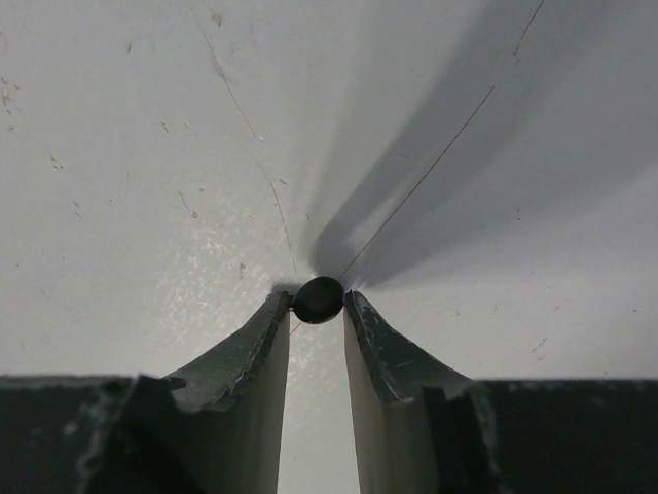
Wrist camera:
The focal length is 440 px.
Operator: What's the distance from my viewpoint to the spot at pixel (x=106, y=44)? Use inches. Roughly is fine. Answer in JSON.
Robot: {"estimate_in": 5}
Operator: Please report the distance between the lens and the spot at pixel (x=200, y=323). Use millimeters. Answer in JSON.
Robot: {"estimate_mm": 186}
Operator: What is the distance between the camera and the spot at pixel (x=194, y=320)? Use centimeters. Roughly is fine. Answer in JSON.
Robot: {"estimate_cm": 19}
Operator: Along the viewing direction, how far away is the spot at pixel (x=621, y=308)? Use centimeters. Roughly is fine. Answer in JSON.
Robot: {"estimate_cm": 13}
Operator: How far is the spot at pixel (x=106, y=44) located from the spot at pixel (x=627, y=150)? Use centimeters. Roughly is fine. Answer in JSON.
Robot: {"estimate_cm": 15}
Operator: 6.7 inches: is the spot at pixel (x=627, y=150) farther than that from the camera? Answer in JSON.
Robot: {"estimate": false}
